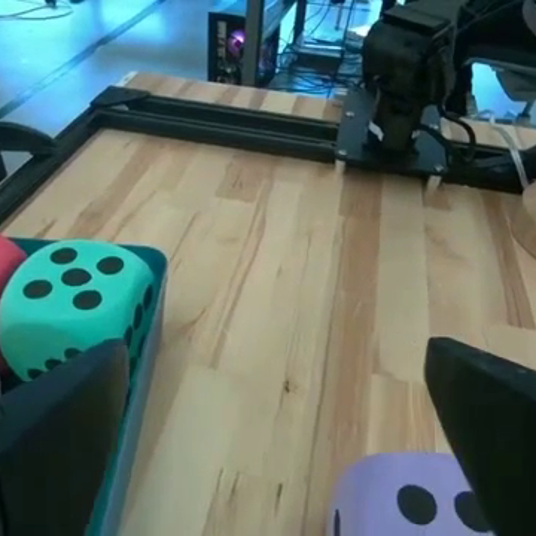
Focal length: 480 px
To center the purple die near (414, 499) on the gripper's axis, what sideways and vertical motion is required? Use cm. Right 6.6 cm and down 10.8 cm
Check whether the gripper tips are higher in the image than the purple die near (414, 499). Yes
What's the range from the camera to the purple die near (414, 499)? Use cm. 20.8 cm
